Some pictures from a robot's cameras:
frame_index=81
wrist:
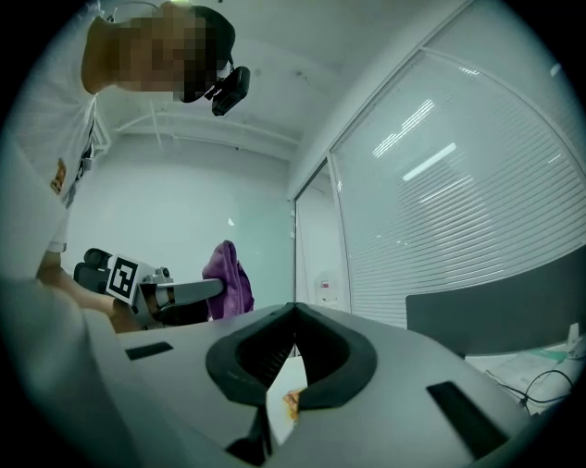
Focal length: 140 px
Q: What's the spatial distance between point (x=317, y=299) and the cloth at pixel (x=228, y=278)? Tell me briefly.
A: About 2.07 metres, straight-line.
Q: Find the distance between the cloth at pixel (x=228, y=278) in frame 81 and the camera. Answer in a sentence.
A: That's 0.19 metres.
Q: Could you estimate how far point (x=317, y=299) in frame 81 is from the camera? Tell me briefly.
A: 1.99 metres or so.
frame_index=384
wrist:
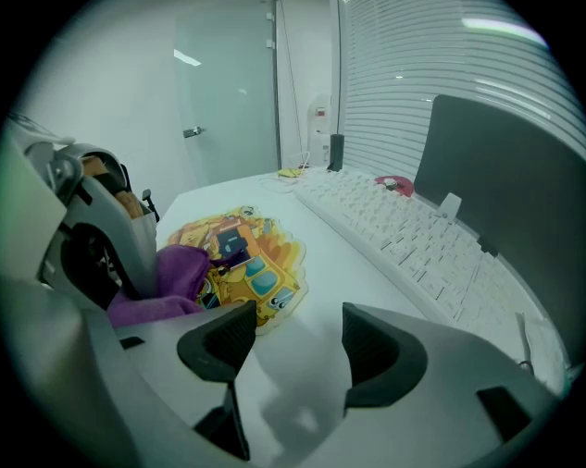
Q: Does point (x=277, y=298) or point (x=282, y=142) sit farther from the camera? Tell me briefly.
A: Probably point (x=282, y=142).
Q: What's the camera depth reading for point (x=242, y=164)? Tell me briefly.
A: 1.30 metres.
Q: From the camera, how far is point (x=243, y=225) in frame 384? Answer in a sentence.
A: I'd say 0.21 metres.
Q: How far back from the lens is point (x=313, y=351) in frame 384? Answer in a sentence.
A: Point (x=313, y=351) in frame 384 sits about 0.09 metres away.
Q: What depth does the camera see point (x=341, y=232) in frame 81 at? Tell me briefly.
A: About 1.00 metres.
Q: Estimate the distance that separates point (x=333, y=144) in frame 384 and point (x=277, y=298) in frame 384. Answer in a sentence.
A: I get 0.44 metres.
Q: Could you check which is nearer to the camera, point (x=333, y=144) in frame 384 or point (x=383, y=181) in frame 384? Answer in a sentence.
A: Point (x=383, y=181) in frame 384 is in front.
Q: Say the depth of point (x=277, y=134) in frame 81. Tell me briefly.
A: Depth: 2.11 metres.
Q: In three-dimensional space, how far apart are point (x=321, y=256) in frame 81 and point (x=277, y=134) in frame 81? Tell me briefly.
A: About 2.19 metres.
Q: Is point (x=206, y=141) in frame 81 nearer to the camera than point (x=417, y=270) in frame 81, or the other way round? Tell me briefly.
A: Going with point (x=417, y=270) in frame 81.
